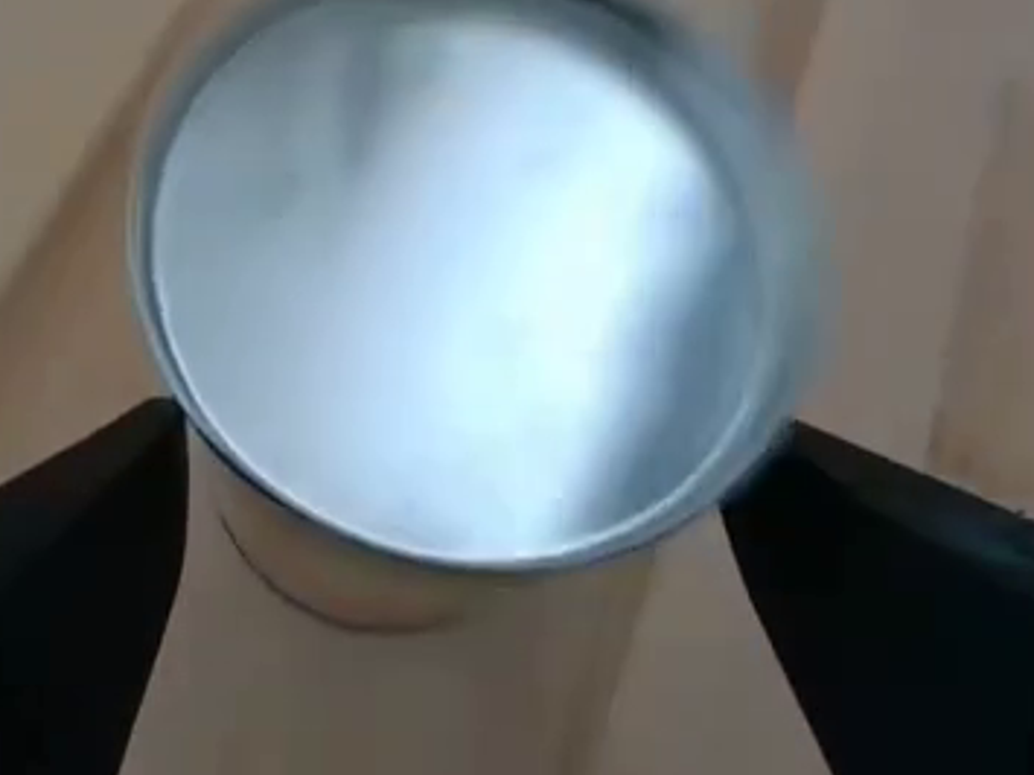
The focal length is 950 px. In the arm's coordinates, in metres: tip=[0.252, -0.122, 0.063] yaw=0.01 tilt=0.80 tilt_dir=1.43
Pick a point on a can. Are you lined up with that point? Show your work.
Can: pixel (461, 263)
Spot straight below the gripper: (468, 451)
Offset right in the picture ≈ -0.005 m
Offset up in the picture ≈ 0.013 m
Picture right, in the arm's axes = (cos(yaw), sin(yaw)) = (cos(0.01), sin(0.01)) = (1.000, 0.010)
Picture up, in the arm's axes = (-sin(yaw), cos(yaw)) = (-0.010, 1.000)
Move = offset right * picture right + offset up * picture up = -0.005 * (1.000, 0.010) + 0.013 * (-0.010, 1.000) = (-0.005, 0.013) m
Target = tip + move = (0.252, -0.122) + (-0.005, 0.013) = (0.247, -0.109) m
Length of the move = sqrt((-0.005)^2 + 0.013^2) = 0.014 m
Lined up (within 0.02 m)? 0.014 < 0.02, so yes
